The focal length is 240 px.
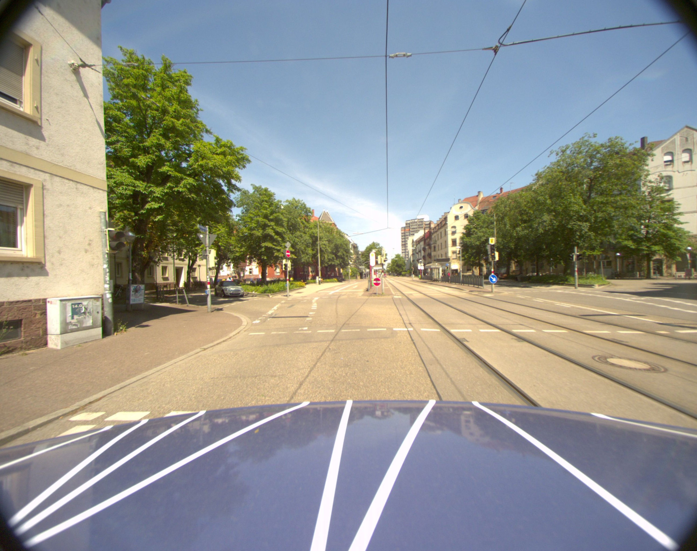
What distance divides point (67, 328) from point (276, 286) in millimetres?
17782

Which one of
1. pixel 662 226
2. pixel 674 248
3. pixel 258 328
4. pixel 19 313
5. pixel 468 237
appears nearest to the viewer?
pixel 19 313

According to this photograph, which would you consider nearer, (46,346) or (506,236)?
(46,346)

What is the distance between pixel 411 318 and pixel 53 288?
976cm

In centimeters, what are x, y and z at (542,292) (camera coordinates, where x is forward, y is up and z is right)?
(1830, -108, 1443)

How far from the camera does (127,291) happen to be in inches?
441

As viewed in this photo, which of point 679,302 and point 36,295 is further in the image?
point 679,302

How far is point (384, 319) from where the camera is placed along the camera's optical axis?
8.90 meters

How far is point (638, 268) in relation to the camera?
119ft

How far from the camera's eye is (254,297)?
69.5 ft

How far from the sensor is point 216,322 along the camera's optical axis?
9.94 meters

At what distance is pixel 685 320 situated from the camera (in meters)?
7.84

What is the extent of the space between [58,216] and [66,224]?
207mm

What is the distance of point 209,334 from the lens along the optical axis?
7.84 m

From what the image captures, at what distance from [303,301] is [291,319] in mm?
6826

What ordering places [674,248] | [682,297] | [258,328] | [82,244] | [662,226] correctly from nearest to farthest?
[82,244] → [258,328] → [682,297] → [674,248] → [662,226]

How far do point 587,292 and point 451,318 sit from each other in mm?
15680

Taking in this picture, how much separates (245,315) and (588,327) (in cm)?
1268

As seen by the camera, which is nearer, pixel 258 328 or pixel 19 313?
pixel 19 313

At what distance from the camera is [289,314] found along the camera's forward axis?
11.1m

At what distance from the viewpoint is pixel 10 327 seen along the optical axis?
4.84 metres

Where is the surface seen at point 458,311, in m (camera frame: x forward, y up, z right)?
(10.52, -1.43, 4.68)

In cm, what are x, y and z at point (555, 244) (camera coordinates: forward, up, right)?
(2591, 357, 2182)
